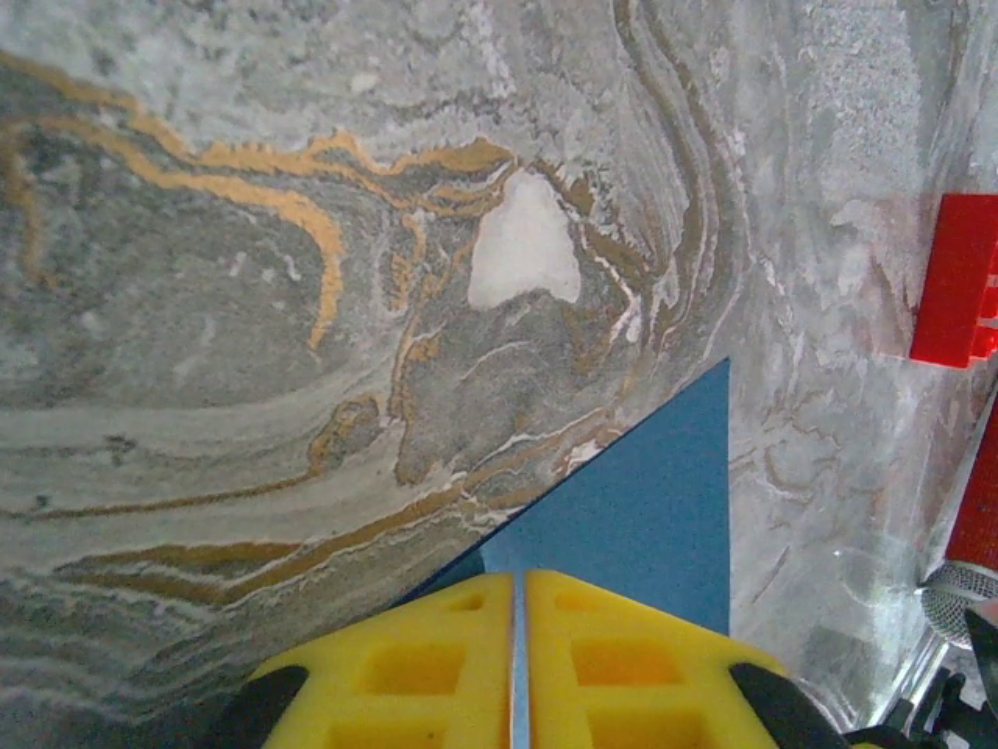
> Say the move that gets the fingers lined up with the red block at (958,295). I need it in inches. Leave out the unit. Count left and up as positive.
[-6.5, 0.1]
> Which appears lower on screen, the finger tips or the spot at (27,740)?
the spot at (27,740)
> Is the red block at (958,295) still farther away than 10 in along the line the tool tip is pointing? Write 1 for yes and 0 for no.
0
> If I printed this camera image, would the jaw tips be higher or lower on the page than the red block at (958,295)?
lower
